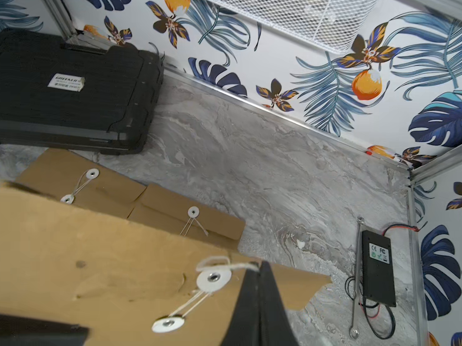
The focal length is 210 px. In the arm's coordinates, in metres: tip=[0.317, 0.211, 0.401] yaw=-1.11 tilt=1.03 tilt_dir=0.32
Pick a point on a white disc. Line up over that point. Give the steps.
White disc: at (166, 324)
Spot straight below the gripper: (216, 288)
Gap right in the picture: about -0.052 m
Gap up in the picture: about -0.029 m
Picture right, in the arm's axes = (cos(yaw), sin(yaw)) = (cos(-1.11), sin(-1.11)) = (0.445, -0.896)
Picture up, in the arm's axes = (-sin(yaw), cos(yaw)) = (0.896, 0.445)
Move = gap right * picture right + gap up * picture up = -0.052 * (0.445, -0.896) + (-0.029) * (0.896, 0.445) = (-0.049, 0.034) m
New position = tip + move = (0.317, 0.211) + (-0.049, 0.034) = (0.268, 0.245) m
Length of the move = sqrt((-0.049)^2 + 0.034^2) = 0.060 m
Already lined up (within 0.02 m)? 0.060 >= 0.02, so no
